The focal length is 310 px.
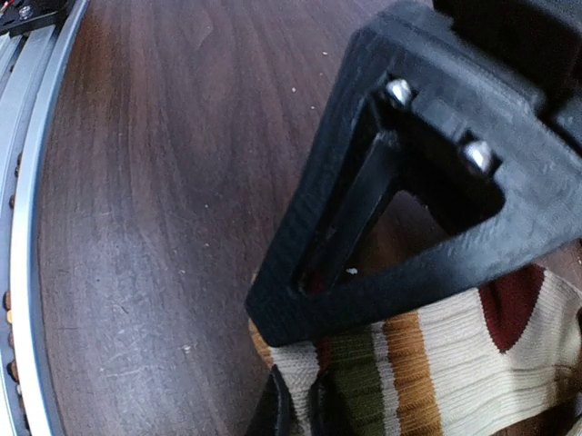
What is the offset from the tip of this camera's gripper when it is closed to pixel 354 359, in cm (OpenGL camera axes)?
(1.9, 0.3, -0.9)

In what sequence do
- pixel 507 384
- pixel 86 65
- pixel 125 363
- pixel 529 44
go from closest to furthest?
pixel 529 44, pixel 125 363, pixel 507 384, pixel 86 65

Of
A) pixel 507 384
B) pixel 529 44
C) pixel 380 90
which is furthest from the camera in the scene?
pixel 507 384

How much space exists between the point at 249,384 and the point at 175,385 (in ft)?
0.084

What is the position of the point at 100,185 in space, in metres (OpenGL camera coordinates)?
(-0.083, 0.013, -0.113)

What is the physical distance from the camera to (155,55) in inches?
6.00

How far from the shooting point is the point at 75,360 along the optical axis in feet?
0.272

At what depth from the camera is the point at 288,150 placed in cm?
14.1

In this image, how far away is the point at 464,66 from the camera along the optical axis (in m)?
0.049

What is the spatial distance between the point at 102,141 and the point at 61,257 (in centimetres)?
5.7

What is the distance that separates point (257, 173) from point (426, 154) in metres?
0.084

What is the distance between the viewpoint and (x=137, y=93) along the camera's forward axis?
0.138 metres

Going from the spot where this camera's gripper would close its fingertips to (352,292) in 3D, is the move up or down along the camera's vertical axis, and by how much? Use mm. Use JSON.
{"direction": "up", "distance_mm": 39}

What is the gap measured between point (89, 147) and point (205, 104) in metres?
0.061

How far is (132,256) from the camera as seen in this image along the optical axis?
0.105m

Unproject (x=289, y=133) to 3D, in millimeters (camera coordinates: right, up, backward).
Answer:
(-3, 40, -146)

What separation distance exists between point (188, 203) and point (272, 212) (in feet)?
0.113

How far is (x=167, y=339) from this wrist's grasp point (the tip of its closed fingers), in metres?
0.048

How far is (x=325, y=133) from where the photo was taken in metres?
0.068

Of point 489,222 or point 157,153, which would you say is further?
point 157,153

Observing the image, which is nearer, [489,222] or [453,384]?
[489,222]

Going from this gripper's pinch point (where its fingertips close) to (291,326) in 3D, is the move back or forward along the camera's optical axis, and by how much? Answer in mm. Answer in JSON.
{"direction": "back", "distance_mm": 20}

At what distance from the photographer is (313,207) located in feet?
0.231

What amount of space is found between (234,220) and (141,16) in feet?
0.570

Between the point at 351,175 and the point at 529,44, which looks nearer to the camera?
the point at 529,44

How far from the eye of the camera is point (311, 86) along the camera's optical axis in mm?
164

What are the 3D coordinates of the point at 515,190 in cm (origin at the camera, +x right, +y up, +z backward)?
(3.7, 0.4, -4.2)
